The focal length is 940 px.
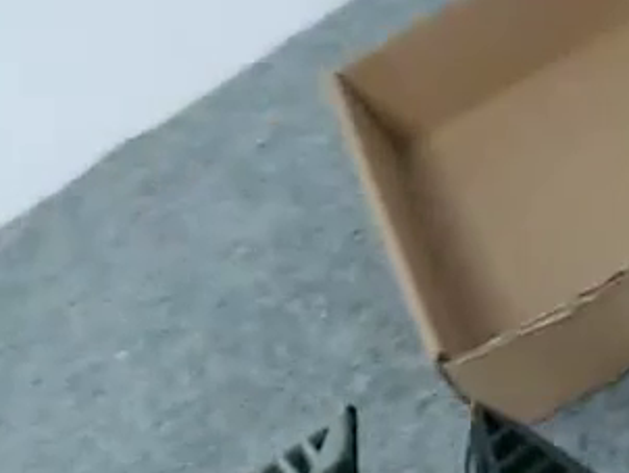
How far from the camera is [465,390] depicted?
0.30 m

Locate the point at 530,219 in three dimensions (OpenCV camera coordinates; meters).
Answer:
(0.083, -0.007, 0.357)

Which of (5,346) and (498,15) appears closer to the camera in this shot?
(498,15)

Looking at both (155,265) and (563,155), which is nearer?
(563,155)

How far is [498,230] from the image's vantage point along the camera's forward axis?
0.36 metres

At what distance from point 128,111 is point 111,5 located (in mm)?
61

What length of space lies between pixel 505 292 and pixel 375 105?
0.358ft

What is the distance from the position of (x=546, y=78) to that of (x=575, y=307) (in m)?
0.14

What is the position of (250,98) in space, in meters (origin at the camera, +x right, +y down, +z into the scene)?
(-0.032, -0.070, 0.489)

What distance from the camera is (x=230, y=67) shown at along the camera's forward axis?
0.54 meters

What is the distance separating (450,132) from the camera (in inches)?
15.92

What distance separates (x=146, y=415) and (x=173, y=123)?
0.564 ft

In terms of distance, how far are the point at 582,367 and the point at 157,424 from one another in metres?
0.18

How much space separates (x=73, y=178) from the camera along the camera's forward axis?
0.55 m

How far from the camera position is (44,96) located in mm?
534

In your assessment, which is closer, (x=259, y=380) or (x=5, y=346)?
(x=259, y=380)

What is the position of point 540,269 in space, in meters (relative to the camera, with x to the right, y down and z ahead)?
(0.083, 0.012, 0.341)

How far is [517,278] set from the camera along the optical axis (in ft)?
1.13

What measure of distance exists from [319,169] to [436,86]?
66mm

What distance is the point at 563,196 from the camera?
14.00 inches

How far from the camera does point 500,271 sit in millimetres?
350
